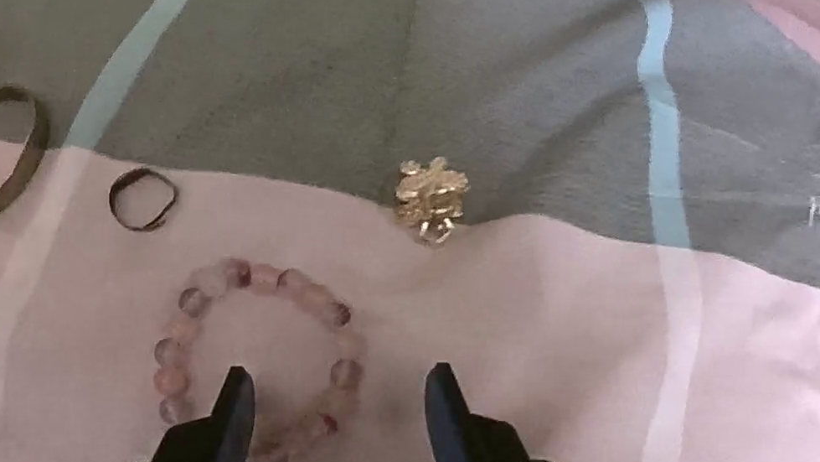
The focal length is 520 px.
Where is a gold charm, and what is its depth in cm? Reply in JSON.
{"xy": [432, 193], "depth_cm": 14.5}
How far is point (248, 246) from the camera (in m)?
0.14
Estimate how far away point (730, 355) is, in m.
0.13
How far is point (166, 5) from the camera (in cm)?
18.5
